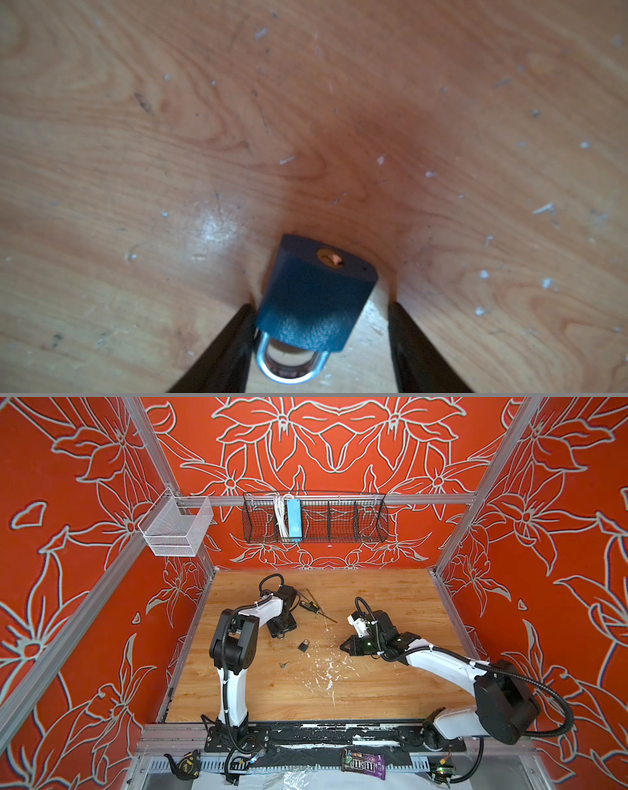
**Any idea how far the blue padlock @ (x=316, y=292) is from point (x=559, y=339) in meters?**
0.118 m

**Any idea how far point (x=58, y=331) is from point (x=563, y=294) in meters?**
0.225 m

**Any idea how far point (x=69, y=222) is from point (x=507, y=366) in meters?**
0.200 m

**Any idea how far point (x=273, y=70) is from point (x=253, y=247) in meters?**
0.061 m

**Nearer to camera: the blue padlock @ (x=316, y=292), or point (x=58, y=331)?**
the blue padlock @ (x=316, y=292)

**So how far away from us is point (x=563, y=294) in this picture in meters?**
0.093 m

